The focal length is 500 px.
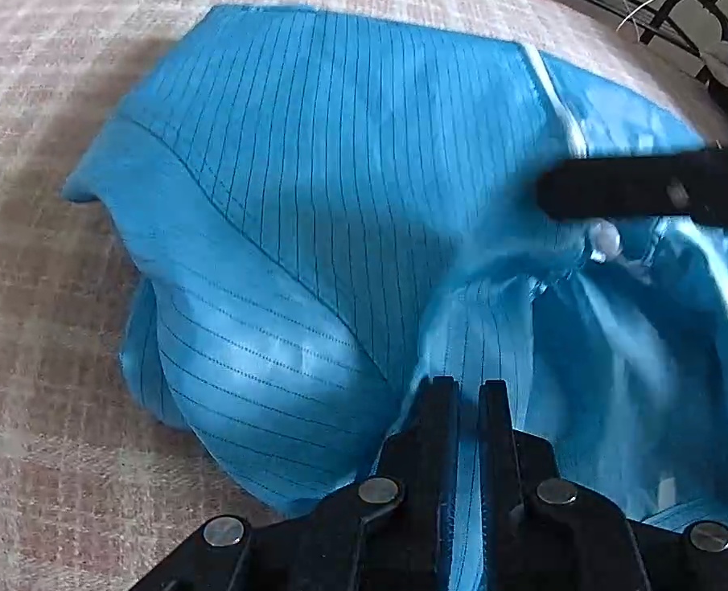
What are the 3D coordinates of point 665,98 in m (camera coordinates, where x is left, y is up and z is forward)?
(-0.298, 0.202, 0.406)

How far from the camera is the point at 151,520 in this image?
13.0 centimetres

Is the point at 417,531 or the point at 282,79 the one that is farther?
the point at 282,79

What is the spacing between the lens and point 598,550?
5.8 centimetres

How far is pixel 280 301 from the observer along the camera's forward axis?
127 millimetres

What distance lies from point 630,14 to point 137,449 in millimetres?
1282

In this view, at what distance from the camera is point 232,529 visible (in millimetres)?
72

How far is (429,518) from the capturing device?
7.4 cm

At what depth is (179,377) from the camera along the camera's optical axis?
4.29 inches

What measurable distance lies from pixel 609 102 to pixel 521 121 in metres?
0.070

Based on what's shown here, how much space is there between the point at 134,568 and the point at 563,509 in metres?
0.122

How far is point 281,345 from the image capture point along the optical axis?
0.120 metres

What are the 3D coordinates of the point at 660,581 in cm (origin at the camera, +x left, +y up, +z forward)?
(-4.2, -4.5, 5.6)

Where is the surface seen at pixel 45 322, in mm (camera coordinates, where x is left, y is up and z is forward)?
(117, -11, 154)

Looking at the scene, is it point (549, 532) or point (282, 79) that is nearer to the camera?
point (549, 532)

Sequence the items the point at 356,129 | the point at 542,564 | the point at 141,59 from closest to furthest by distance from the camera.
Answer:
the point at 542,564, the point at 356,129, the point at 141,59

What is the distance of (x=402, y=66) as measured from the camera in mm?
199

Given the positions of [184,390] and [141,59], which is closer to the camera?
[184,390]

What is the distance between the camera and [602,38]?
44.9 cm

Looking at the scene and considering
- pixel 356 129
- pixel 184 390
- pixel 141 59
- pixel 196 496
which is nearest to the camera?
pixel 184 390

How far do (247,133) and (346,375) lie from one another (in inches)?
3.52

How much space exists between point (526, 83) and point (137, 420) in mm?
214

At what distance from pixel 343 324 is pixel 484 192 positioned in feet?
0.241
